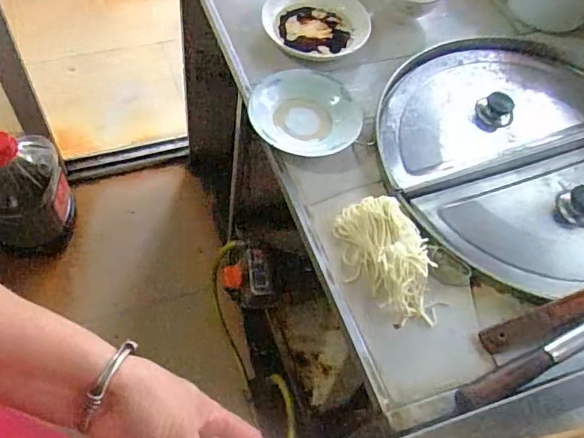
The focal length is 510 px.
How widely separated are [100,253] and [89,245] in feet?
0.142

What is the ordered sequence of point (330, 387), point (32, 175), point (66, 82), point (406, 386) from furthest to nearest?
point (66, 82)
point (32, 175)
point (330, 387)
point (406, 386)

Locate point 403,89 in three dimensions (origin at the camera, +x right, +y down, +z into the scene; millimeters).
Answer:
(164, -193, 777)

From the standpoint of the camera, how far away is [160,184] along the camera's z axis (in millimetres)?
1434

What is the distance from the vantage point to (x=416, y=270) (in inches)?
23.29

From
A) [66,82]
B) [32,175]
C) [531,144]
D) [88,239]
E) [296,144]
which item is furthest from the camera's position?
[66,82]

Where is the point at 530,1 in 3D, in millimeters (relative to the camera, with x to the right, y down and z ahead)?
(406, -373, 918)

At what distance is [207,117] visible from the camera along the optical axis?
55.14 inches

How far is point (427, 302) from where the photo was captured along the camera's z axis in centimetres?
61.3

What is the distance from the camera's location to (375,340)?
0.587 metres

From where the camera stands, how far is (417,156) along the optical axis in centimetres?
73.5

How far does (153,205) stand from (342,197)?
0.858m

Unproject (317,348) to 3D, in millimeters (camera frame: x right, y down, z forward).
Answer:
(46, 237, 944)

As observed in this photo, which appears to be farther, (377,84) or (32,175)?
(32,175)

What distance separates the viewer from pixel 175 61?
172.0 centimetres

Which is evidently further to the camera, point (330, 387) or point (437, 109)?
point (330, 387)

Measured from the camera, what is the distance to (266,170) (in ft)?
3.026

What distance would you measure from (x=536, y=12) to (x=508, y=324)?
0.599 m

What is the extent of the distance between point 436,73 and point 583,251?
33.3cm

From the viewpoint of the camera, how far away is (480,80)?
2.721 ft

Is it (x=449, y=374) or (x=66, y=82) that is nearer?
(x=449, y=374)

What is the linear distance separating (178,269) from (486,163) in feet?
2.747

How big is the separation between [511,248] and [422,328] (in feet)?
0.535
